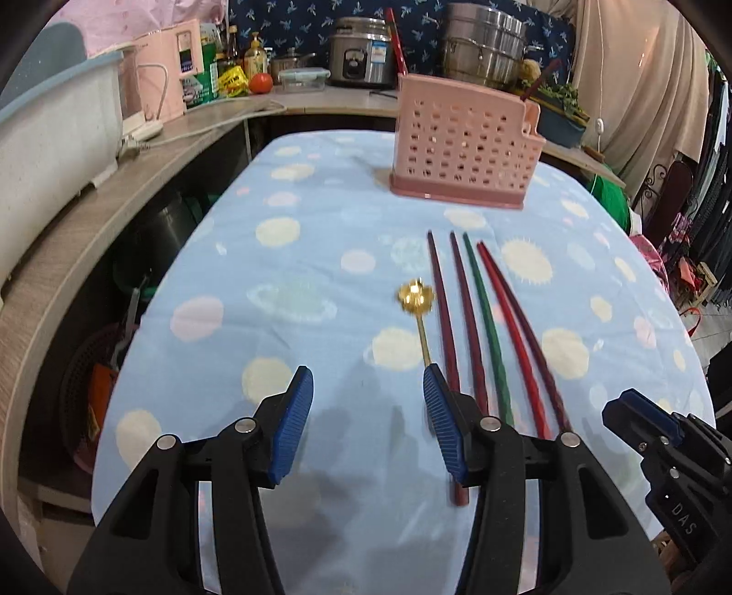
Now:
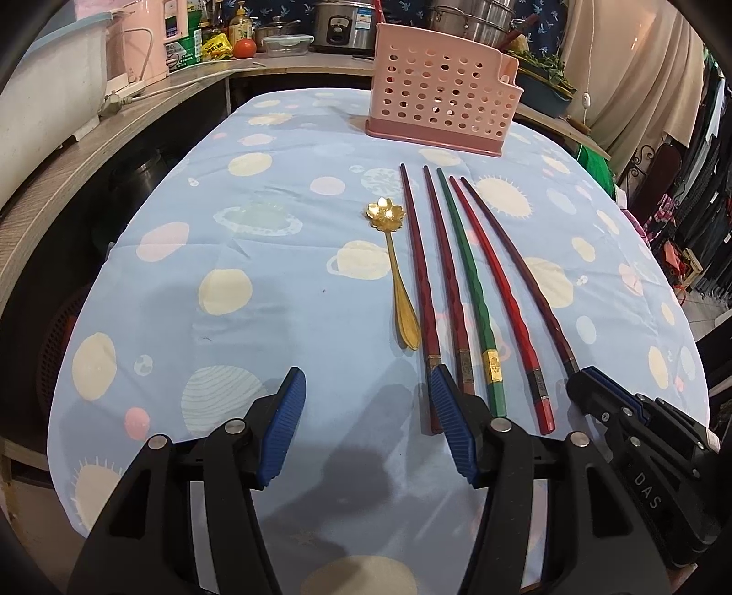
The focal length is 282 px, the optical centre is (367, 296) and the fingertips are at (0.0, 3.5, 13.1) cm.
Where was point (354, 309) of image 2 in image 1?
[390, 400]
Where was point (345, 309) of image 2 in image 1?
[382, 401]
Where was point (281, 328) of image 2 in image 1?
[322, 420]
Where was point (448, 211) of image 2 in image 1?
[474, 285]
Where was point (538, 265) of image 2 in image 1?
[557, 336]
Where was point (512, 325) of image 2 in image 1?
[531, 405]
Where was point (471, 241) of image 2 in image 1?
[497, 319]
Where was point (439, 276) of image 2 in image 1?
[467, 359]
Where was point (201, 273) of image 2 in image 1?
[241, 361]
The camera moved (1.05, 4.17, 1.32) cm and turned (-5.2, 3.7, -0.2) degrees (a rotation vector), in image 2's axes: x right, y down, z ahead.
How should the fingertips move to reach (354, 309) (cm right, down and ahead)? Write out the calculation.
Same point in image 1: (390, 400)
Lens distortion: too large to triangulate
Depth by eye ≈ 15.6 cm
Right of the camera = (x - centre x) * depth / focal length = (354 - 367) * 15.6 / 282 = -0.7 cm
Down from the camera = (y - centre y) * depth / focal length = (309 - 296) * 15.6 / 282 = 0.7 cm
Offset = (right, down, depth) - fingertips = (-0.7, 0.7, 15.6) - (0.0, 3.5, 13.1) = (-0.7, -2.8, 2.5) cm
Between the fingers? no
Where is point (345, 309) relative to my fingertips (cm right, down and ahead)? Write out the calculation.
Same point in image 1: (382, 401)
Lens distortion: too large to triangulate
Depth by eye ≈ 15.6 cm
Right of the camera = (x - centre x) * depth / focal length = (345 - 367) * 15.6 / 282 = -1.2 cm
Down from the camera = (y - centre y) * depth / focal length = (309 - 296) * 15.6 / 282 = 0.7 cm
Offset = (right, down, depth) - fingertips = (-1.2, 0.7, 15.6) - (0.0, 3.5, 13.1) = (-1.2, -2.8, 2.5) cm
Between the fingers? no
